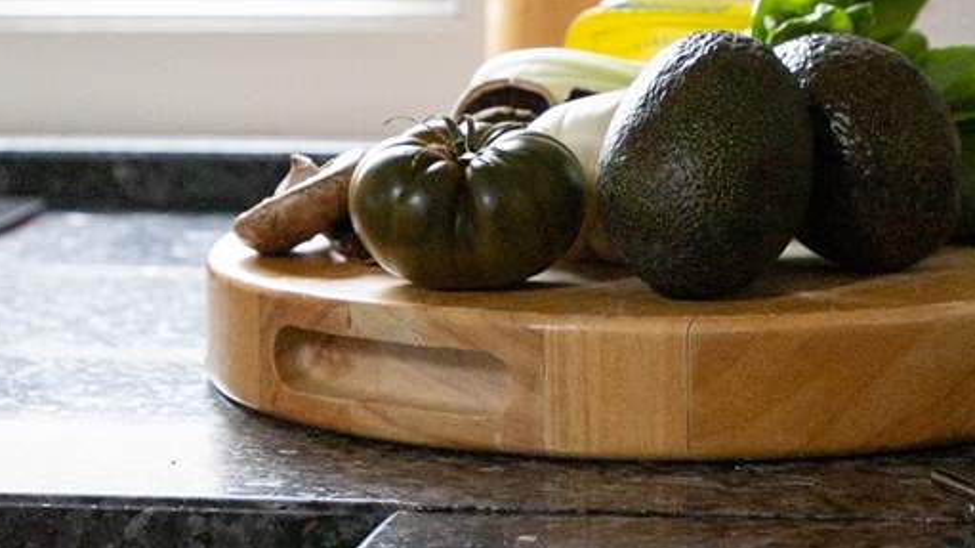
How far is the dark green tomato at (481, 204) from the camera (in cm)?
106.1
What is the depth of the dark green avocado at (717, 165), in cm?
103.9
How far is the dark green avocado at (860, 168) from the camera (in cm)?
108.4
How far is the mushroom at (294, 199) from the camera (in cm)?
114.9
